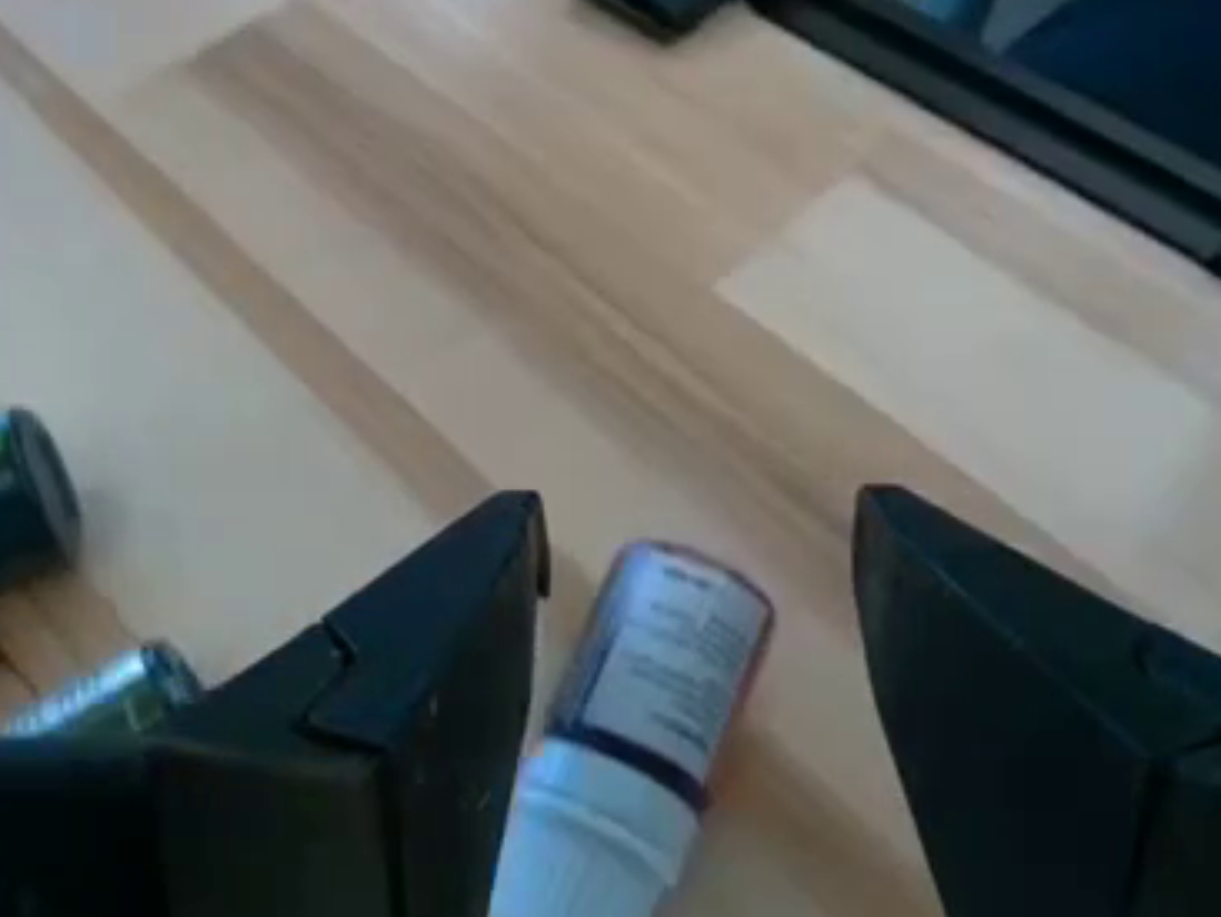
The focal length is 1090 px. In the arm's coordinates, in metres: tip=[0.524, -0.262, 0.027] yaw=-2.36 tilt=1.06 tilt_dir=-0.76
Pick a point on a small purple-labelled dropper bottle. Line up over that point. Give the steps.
Small purple-labelled dropper bottle: pixel (648, 695)
Spot straight below the gripper: (703, 562)
Gap right in the picture: about -0.006 m
Gap up in the picture: about -0.014 m
Picture right, in the arm's axes = (cos(yaw), sin(yaw)) = (cos(-2.36), sin(-2.36)) = (-0.710, -0.704)
Picture up, in the arm's axes = (-sin(yaw), cos(yaw)) = (0.704, -0.710)
Move = gap right * picture right + gap up * picture up = -0.006 * (-0.710, -0.704) + (-0.014) * (0.704, -0.710) = (-0.006, 0.014) m
New position = tip + move = (0.524, -0.262) + (-0.006, 0.014) = (0.518, -0.248) m
Length of the move = sqrt((-0.006)^2 + 0.014^2) = 0.015 m
Already lined up (within 0.02 m)? 0.015 < 0.02, so yes
